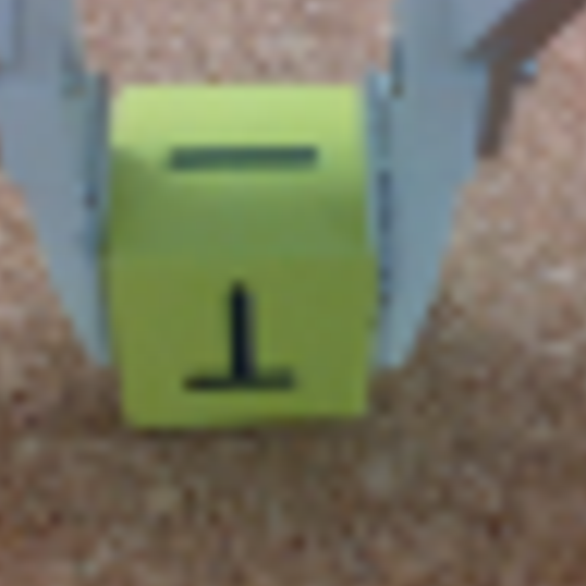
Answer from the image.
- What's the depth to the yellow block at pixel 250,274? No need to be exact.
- 0.17 meters
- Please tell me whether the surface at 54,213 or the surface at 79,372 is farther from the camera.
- the surface at 79,372
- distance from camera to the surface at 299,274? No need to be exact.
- 0.17 meters
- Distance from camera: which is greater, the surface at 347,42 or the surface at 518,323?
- the surface at 347,42
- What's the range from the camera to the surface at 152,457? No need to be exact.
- 0.18 meters
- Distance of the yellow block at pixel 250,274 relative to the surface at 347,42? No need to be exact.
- 0.09 meters
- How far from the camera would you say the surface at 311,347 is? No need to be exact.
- 0.18 meters
